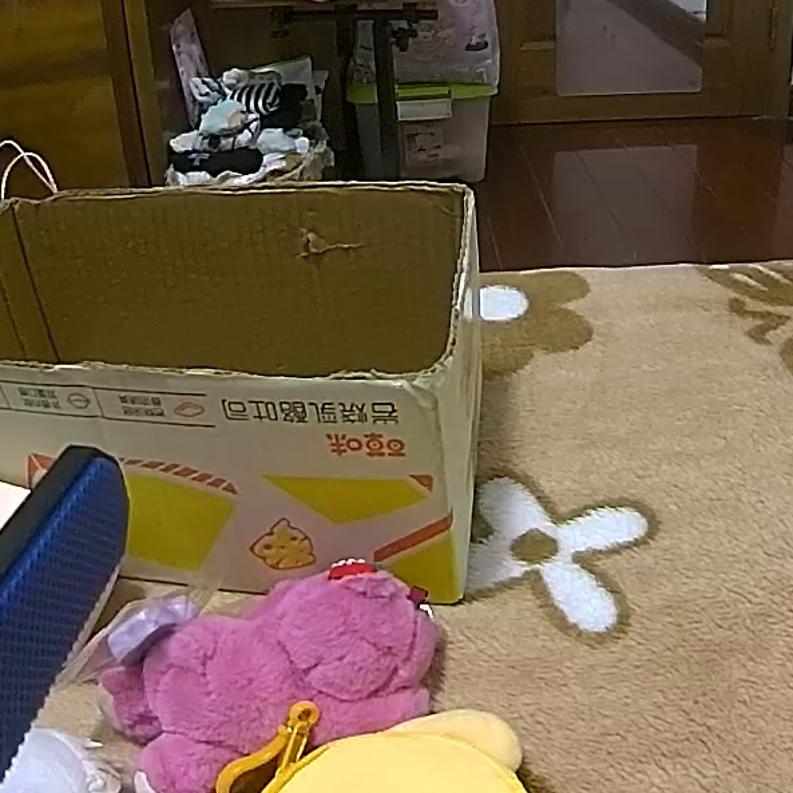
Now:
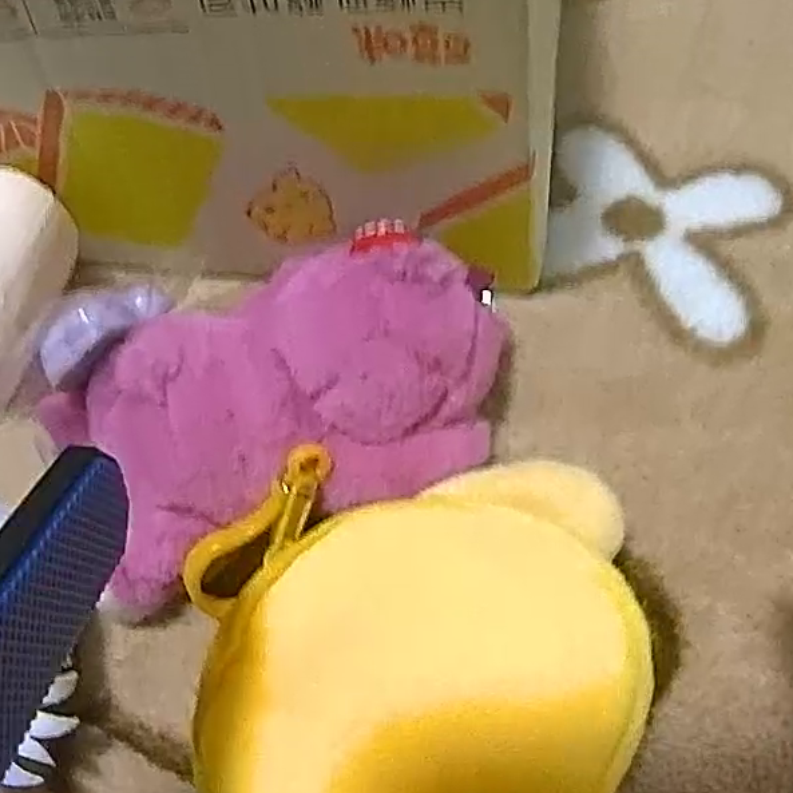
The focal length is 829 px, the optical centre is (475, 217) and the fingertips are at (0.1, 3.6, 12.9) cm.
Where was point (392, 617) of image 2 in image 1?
out of view
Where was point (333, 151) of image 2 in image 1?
[313, 510]
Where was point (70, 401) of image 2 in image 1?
[127, 672]
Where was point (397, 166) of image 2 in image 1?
[357, 520]
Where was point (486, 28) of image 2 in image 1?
[414, 436]
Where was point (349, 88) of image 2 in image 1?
[323, 471]
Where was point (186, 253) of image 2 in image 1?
[205, 574]
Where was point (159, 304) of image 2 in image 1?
[192, 609]
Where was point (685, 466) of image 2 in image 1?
[569, 714]
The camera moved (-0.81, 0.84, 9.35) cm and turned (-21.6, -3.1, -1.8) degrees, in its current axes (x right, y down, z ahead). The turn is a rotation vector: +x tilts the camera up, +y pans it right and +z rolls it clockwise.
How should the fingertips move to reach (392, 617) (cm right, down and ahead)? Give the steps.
In image 1: out of view, so can't triangulate
Depth ≈ 13.0 cm
Right of the camera ≈ -1.4 cm
Down from the camera ≈ 6.9 cm
Offset = (right, down, depth) − fingertips = (-1.4, 6.9, 13.0) − (0.1, 3.6, 12.9) = (-1.5, 3.3, 0.1) cm
Would the fingertips close on that exact spot? no
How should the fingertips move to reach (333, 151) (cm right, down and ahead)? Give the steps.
In image 1: (313, 510)
Lens distortion: too large to triangulate
Depth ≈ 19.5 cm
Right of the camera = (x − centre x) × depth / focal length = (333 − 475) × 19.5 / 829 = -3.3 cm
Down from the camera = (y − centre y) × depth / focal length = (151 − 217) × 19.5 / 829 = -1.6 cm
Offset = (right, down, depth) − fingertips = (-3.3, -1.6, 19.5) − (0.1, 3.6, 12.9) = (-3.4, -5.2, 6.6) cm
Would the fingertips close on that exact spot? no
